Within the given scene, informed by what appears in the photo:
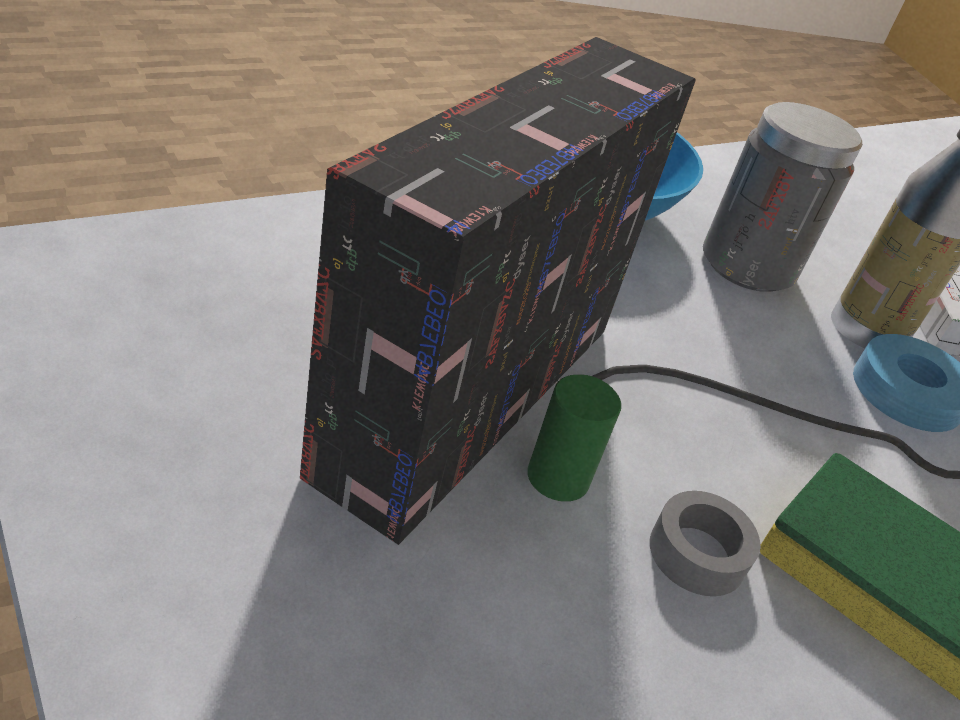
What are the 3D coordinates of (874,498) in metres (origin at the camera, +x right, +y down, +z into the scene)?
(0.201, 0.070, 0.453)

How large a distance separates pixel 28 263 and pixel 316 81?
8.016 feet

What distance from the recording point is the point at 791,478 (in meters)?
0.493

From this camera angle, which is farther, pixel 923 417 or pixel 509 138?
pixel 923 417

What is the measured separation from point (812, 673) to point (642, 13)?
3.918 meters

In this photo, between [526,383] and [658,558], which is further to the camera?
[526,383]

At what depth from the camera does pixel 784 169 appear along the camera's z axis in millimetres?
570

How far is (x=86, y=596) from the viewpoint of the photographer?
14.19 inches

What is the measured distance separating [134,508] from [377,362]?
0.450 ft

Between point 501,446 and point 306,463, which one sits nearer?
point 306,463

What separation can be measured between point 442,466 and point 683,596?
12.9 cm

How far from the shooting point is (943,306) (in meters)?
0.614

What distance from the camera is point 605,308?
0.531 meters

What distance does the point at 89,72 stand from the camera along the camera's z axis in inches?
100.77

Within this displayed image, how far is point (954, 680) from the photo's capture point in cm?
39.9

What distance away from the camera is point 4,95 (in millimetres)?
2377

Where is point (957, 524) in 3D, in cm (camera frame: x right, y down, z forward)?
(26.3, 9.1, 49.1)
